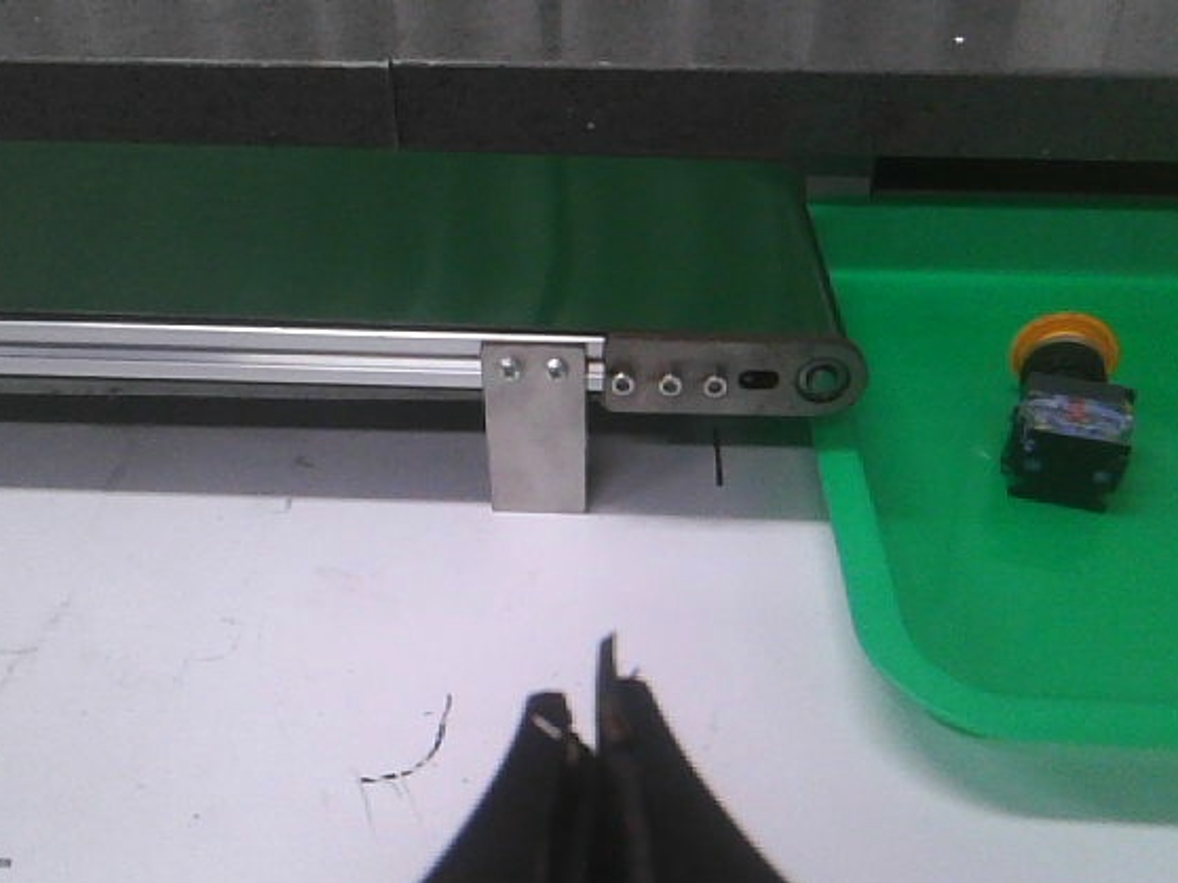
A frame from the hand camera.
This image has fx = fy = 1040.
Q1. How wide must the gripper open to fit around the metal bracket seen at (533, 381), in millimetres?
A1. 33 mm.

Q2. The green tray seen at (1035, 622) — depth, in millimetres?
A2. 320 mm.

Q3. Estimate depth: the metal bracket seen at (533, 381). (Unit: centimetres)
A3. 33.1 cm.

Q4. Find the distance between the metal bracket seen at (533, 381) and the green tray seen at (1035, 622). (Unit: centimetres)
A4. 17.1 cm.

